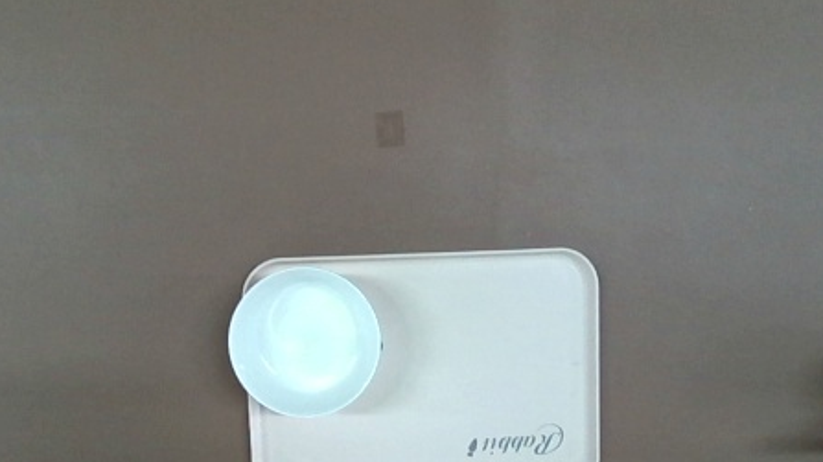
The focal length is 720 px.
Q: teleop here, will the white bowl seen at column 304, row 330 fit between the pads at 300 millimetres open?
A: Yes.
